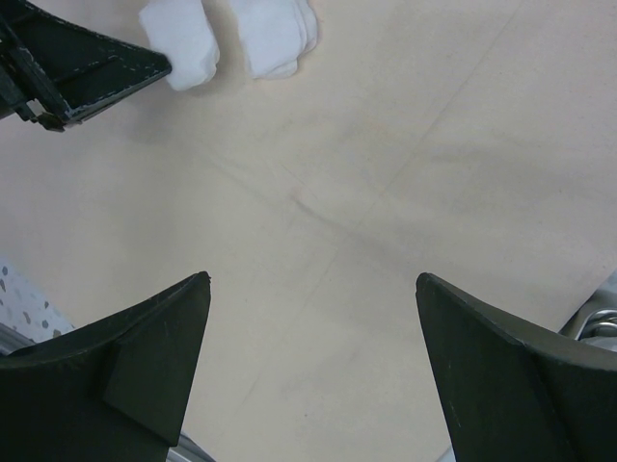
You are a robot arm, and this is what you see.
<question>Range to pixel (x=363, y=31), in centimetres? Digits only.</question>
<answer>25.6</answer>
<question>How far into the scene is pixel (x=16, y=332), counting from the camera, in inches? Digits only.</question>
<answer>21.3</answer>
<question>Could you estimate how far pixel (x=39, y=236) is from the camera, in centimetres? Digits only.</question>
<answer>47.0</answer>
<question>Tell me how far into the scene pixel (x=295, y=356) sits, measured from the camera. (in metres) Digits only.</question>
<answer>0.335</answer>
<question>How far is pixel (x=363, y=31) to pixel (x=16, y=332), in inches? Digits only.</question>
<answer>24.1</answer>
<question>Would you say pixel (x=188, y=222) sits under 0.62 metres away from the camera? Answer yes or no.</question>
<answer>Yes</answer>
